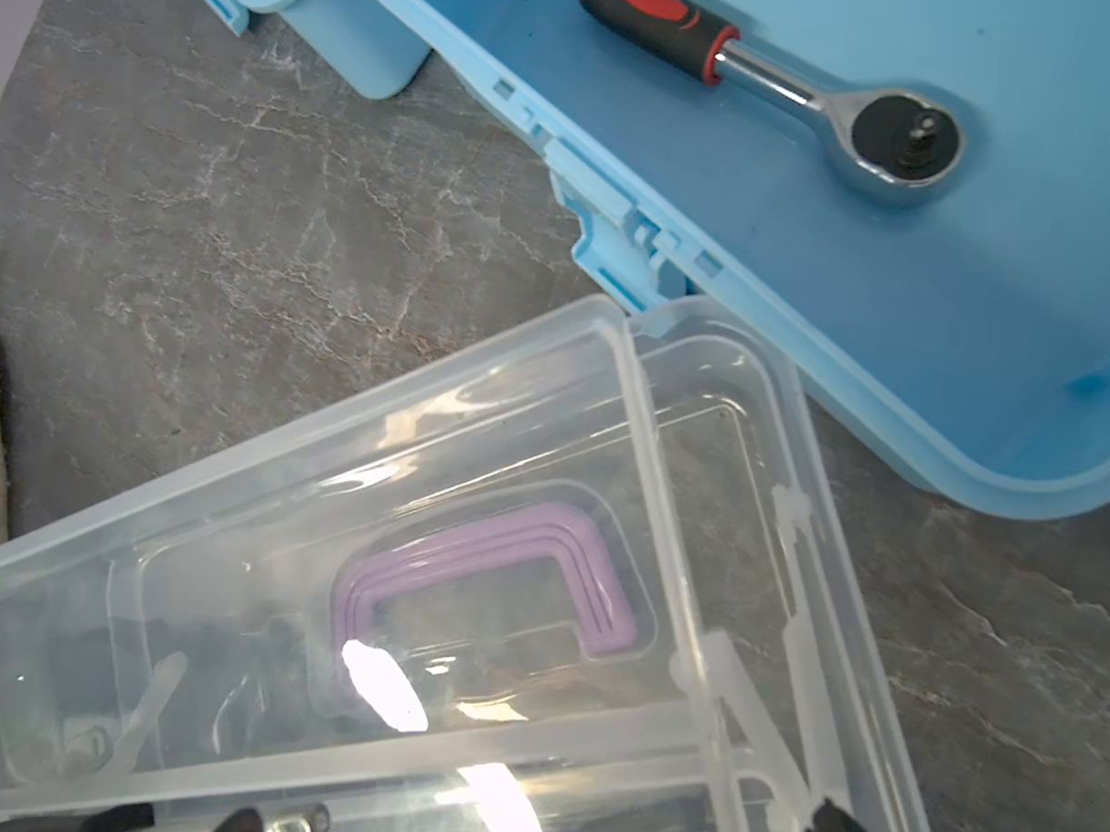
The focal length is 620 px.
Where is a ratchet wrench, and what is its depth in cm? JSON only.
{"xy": [892, 140], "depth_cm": 18.9}
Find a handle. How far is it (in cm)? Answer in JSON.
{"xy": [661, 22], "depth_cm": 21.8}
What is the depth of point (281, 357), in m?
0.296
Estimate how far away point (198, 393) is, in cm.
31.5
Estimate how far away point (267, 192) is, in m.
0.304
